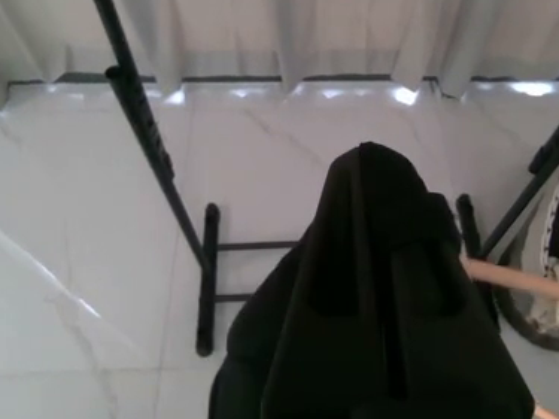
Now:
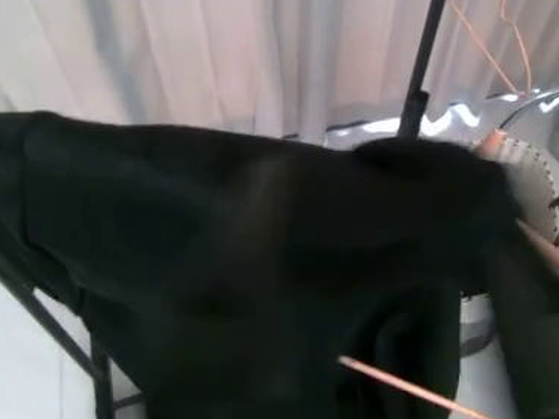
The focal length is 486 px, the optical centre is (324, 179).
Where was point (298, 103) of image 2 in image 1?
[449, 46]
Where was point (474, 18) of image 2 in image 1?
out of view
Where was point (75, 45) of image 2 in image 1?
out of view
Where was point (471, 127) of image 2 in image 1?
out of view
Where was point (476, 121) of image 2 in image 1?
out of view
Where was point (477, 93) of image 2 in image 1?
out of view
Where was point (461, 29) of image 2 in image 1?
out of view
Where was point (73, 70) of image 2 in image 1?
out of view
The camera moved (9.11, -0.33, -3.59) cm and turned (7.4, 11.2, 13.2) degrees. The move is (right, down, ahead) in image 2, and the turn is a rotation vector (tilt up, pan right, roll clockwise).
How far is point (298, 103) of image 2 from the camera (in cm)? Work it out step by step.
Same point in image 1: (449, 46)
Lens distortion: small
Without the rotation = (449, 46) rotated by (-7.4, -11.2, -13.2) degrees = (325, 101)
Shift in x = 325 − 298 = 27 px
Pixels from centre = 325 − 324 = 1 px
Depth = (focal length × move right − pixels from centre × move ahead) ÷ shift = (486 × 9.11 − 1 × (-3.59)) ÷ 27 = (4427.46 − (-3.59)) ÷ 27 = 4431.05 ÷ 27 = 164.1 cm
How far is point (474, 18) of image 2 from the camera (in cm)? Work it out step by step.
Same point in image 1: out of view, so can't triangulate
Depth by eye ≈ 160.6 cm
